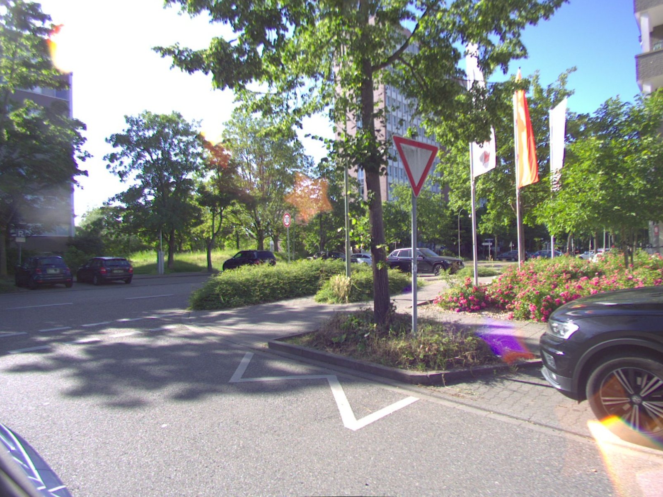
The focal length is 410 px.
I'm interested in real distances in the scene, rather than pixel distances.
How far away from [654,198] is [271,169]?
3008 centimetres

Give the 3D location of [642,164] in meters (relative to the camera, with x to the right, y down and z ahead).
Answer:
(7.05, -1.85, 9.03)

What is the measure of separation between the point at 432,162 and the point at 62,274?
20368 mm

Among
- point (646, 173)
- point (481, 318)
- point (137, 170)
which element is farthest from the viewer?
point (137, 170)

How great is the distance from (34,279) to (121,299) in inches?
318

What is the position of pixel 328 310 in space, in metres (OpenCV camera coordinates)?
(-0.06, 1.40, 9.70)

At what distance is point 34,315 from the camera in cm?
1082

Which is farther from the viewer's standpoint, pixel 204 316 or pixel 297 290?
pixel 297 290

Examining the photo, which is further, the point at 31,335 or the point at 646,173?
the point at 646,173

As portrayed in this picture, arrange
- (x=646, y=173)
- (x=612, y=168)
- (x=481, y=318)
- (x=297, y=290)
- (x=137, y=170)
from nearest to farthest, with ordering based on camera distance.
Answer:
(x=481, y=318) → (x=646, y=173) → (x=612, y=168) → (x=297, y=290) → (x=137, y=170)

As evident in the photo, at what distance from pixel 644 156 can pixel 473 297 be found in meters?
5.39

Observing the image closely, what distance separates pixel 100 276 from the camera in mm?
21285

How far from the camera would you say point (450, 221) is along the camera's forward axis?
2668 inches

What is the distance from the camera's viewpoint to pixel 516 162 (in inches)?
471

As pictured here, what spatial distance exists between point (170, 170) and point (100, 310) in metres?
21.4

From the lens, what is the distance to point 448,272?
31.0 feet

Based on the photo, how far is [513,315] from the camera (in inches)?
315

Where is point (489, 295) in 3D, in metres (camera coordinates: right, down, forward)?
(3.47, 1.01, 8.90)

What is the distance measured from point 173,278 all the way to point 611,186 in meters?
24.9

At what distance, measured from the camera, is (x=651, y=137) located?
9.12m

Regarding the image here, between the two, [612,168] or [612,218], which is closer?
[612,218]

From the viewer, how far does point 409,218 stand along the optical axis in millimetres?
42870

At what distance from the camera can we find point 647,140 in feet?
30.0
